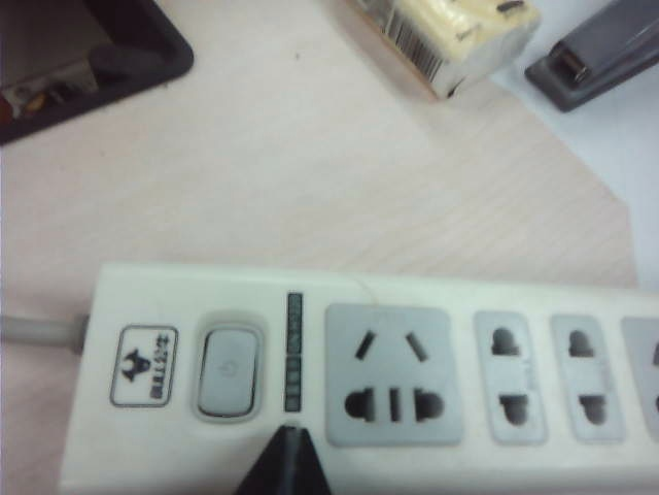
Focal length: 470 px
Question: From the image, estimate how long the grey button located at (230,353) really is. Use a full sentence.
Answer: In real life, the grey button located at (230,353) is about 2.0 cm long.

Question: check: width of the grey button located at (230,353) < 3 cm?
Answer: Yes

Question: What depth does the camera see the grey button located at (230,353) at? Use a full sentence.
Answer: The distance from the camera to the grey button located at (230,353) is 11.2 cm.

